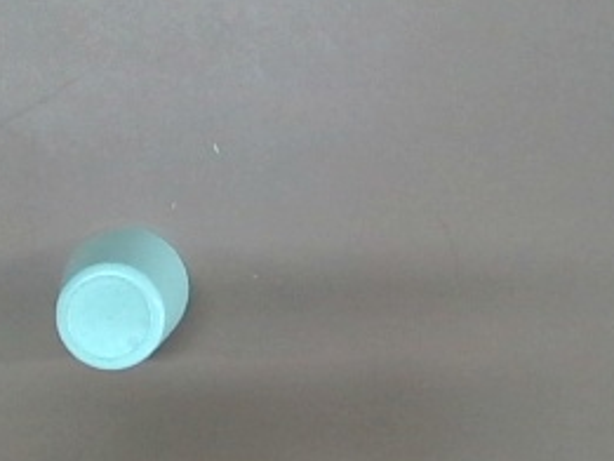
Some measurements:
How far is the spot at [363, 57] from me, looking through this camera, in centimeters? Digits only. 53.8
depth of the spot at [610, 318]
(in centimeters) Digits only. 57.1
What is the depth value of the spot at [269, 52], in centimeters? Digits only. 53.3
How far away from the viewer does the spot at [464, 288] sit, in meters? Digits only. 0.561
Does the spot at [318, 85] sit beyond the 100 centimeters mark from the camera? nope
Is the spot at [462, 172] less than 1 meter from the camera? yep
